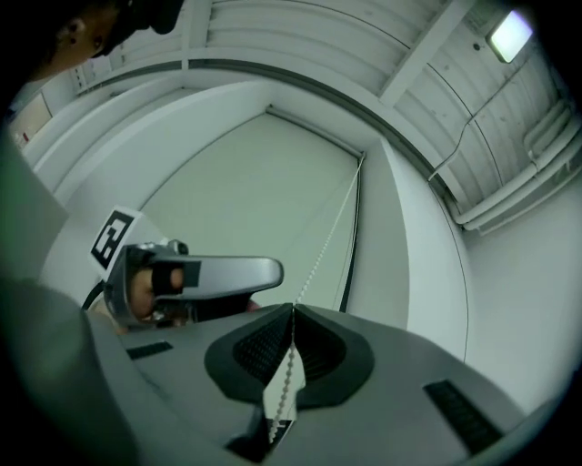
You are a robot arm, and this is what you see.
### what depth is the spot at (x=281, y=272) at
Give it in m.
Around 0.114 m.

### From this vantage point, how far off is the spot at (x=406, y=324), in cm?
Around 20.5 cm.

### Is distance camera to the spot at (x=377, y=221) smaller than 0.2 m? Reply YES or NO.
NO.

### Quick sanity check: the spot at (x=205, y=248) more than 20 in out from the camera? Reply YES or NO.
NO.

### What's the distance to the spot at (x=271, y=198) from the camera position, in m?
Around 0.477 m.

